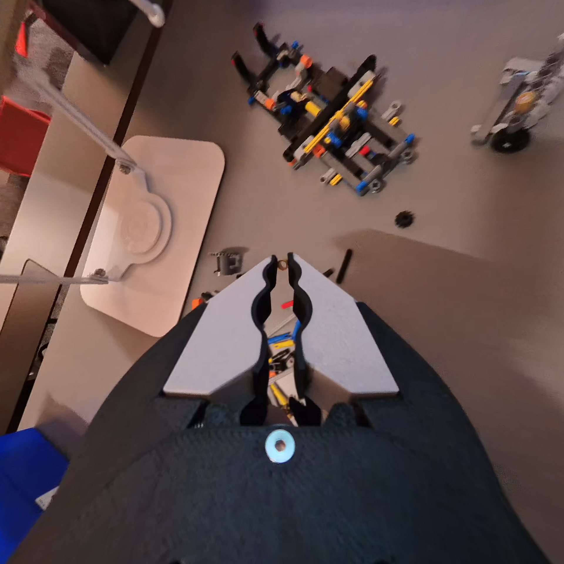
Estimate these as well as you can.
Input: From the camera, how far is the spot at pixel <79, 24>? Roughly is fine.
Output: 30 centimeters.
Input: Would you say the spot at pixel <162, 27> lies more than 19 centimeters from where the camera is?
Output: Yes.
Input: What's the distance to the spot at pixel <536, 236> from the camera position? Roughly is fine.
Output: 17 centimeters.
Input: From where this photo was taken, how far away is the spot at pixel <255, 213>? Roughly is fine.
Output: 24 centimeters.
